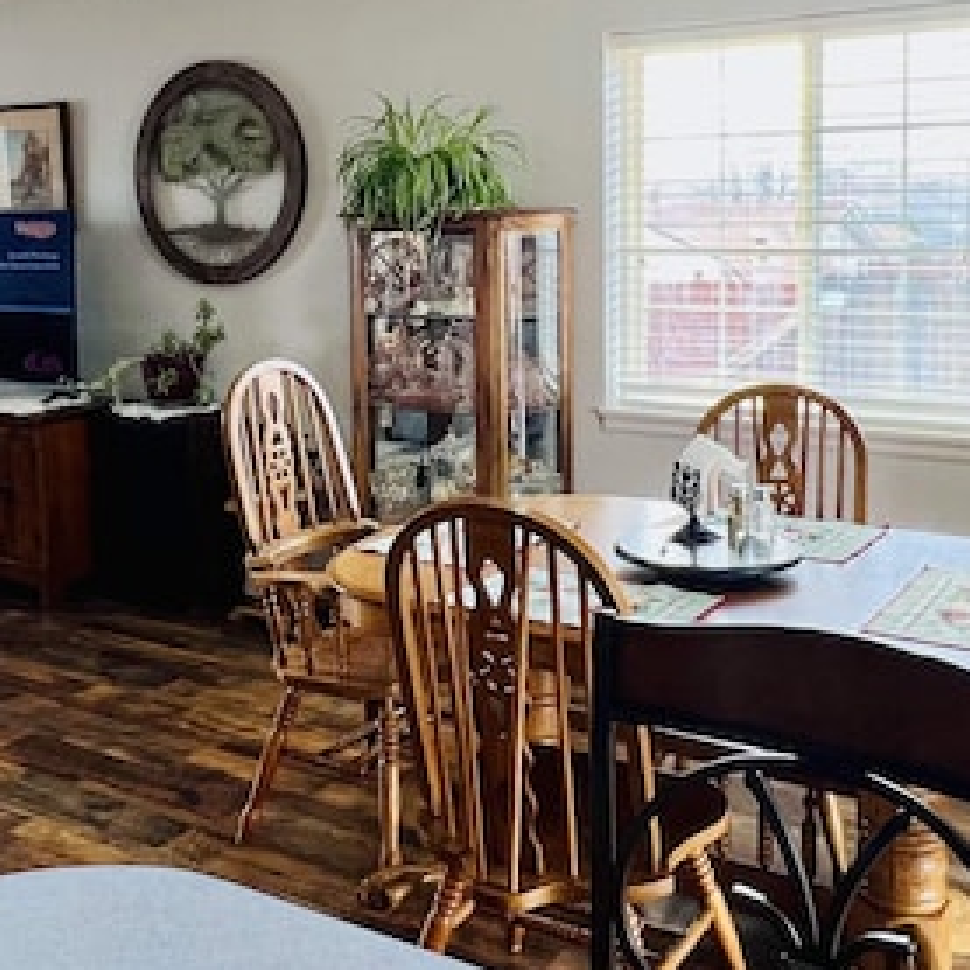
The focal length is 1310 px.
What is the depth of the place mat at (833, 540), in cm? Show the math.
Edge pixels: (781, 526), (887, 531)
Physical size ~ 22.6 cm
Size in pixels = sqrt((887 - 781)**2 + (531 - 526)**2) = 106 px
Depth = focal length * physical size / size in pixels = 1310 * 22.6 / 106 = 279.3 cm
